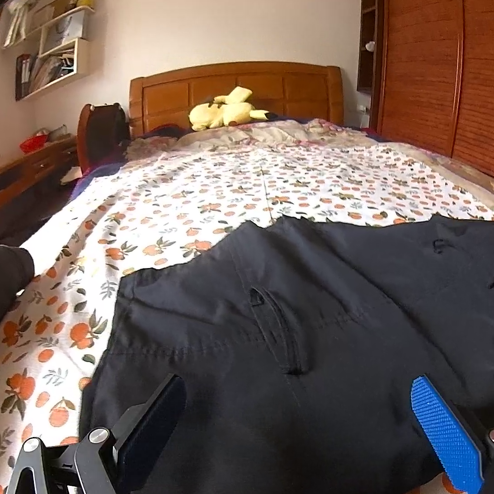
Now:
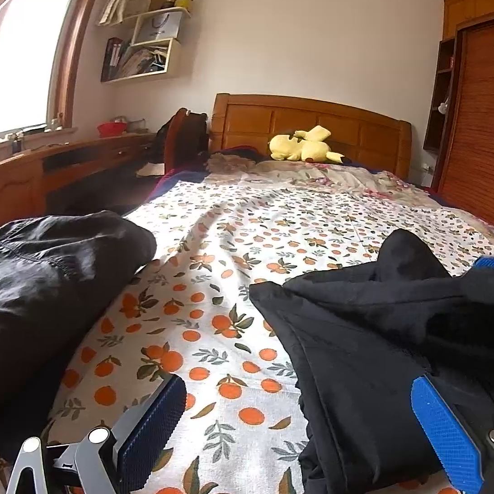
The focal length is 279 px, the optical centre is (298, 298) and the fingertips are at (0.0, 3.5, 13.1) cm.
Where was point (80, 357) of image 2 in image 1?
out of view
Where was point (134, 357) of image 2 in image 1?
[1, 390]
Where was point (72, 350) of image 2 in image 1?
out of view
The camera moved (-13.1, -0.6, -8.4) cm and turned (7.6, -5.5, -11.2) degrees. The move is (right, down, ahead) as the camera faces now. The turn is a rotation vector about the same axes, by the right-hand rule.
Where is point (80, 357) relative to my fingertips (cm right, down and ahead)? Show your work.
Same point in image 1: out of view, so can't triangulate
Estimated depth ≈ 22.2 cm
Right of the camera ≈ -22.9 cm
Down from the camera ≈ 6.2 cm
From the fingertips = (right, down, depth) − fingertips = (-22.9, 6.2, 22.2) − (0.0, 3.5, 13.1) = (-22.9, 2.7, 9.1) cm
Is that point where the fingertips would close? no
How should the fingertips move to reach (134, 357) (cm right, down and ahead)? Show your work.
Same point in image 1: (1, 390)
Lens distortion: too large to triangulate
Estimated depth ≈ 24.3 cm
Right of the camera ≈ -16.6 cm
Down from the camera ≈ 6.0 cm
From the fingertips = (right, down, depth) − fingertips = (-16.6, 6.0, 24.3) − (0.0, 3.5, 13.1) = (-16.6, 2.5, 11.2) cm
Is that point where the fingertips would close? no
